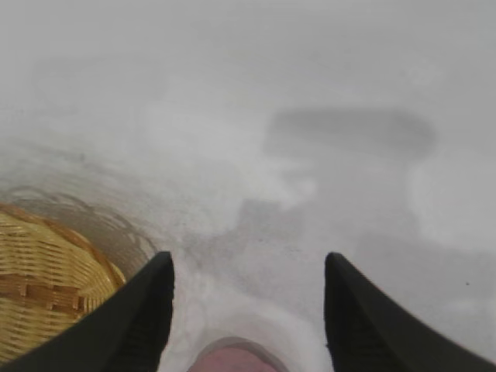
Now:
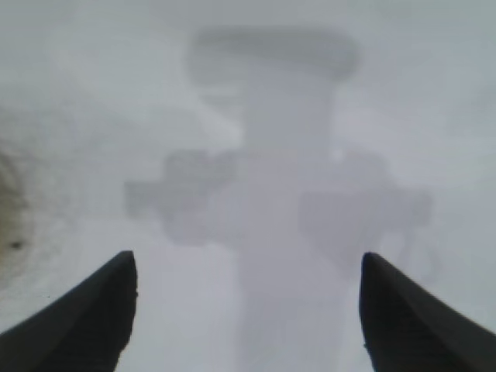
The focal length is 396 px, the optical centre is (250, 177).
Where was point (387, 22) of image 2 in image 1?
out of view
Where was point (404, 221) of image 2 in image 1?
out of view
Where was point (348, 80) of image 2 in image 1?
out of view
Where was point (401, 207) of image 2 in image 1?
out of view
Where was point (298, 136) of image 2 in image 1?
[451, 241]
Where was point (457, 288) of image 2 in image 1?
out of view
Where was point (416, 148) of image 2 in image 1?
out of view
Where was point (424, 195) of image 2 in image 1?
out of view
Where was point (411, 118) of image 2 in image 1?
out of view
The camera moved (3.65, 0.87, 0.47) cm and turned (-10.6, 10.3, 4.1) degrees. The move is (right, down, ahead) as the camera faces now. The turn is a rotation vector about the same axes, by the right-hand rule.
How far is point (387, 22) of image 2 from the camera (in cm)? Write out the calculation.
Match in image 1: out of view, so can't triangulate
Depth by eye ≈ 19.6 cm
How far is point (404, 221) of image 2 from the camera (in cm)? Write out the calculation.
Match in image 1: out of view, so can't triangulate
Depth by eye ≈ 21.4 cm
